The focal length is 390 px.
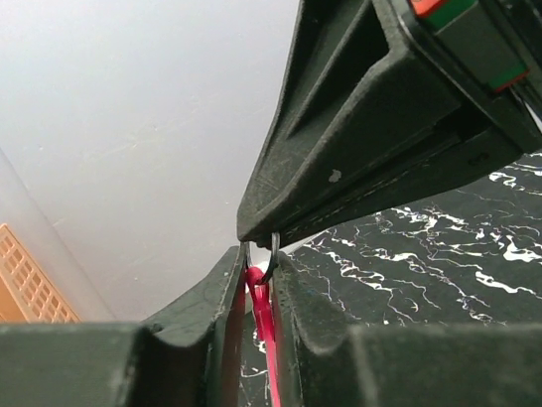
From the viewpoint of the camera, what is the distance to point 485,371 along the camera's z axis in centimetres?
3.2

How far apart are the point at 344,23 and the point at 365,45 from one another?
2.0 centimetres

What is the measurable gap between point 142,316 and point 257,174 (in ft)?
1.97

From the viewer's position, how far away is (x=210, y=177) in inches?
25.41

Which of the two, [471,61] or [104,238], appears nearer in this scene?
[471,61]

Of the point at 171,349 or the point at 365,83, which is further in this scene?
the point at 365,83

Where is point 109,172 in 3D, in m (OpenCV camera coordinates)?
(-0.247, -0.048, 0.590)

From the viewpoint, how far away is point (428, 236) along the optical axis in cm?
55.5

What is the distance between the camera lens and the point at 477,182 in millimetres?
620

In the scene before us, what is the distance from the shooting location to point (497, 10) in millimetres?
66

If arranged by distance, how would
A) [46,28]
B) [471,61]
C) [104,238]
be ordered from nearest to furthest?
[471,61], [46,28], [104,238]

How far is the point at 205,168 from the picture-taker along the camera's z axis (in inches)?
25.15

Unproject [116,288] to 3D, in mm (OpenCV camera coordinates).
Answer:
(-253, 139, 628)

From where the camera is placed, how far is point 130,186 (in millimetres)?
605

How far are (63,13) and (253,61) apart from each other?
27.8 cm

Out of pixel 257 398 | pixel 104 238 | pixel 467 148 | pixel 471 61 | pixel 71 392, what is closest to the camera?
pixel 71 392

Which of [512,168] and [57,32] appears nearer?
[57,32]

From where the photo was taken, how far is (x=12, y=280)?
1.490 feet

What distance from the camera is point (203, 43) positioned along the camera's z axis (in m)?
0.60

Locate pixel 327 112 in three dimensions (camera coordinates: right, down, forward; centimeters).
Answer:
(1.6, -2.5, 10.9)

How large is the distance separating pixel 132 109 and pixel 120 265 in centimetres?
24.8

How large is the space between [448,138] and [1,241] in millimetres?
546

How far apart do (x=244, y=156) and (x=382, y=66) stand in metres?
0.59
